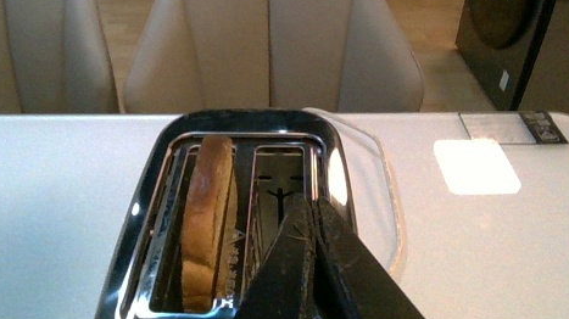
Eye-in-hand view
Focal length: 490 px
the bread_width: 2.6 centimeters
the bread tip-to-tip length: 11.5 centimeters
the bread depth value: 30.3 centimeters
